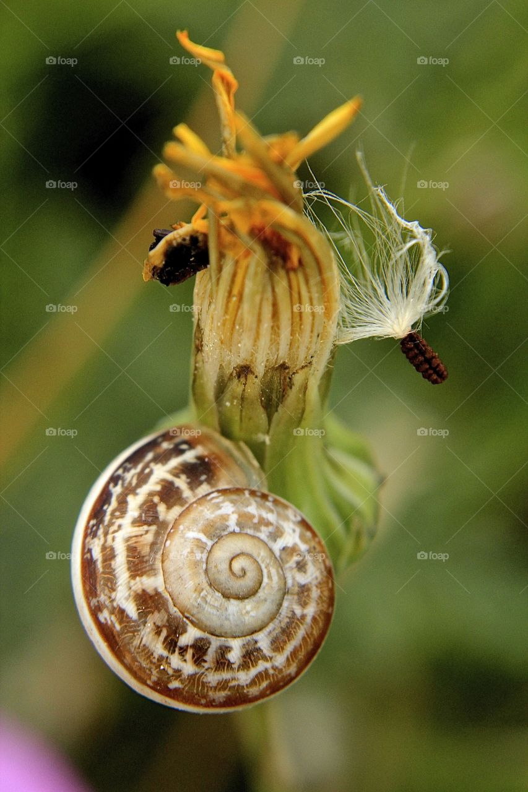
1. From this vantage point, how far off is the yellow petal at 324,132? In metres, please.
0.040 m.
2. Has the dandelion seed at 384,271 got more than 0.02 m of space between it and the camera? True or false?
True.
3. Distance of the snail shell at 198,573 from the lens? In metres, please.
0.047 m.
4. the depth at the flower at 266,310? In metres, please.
0.044 m.
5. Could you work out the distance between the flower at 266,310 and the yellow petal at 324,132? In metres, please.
0.010 m.
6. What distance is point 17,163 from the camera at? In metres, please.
0.066 m.
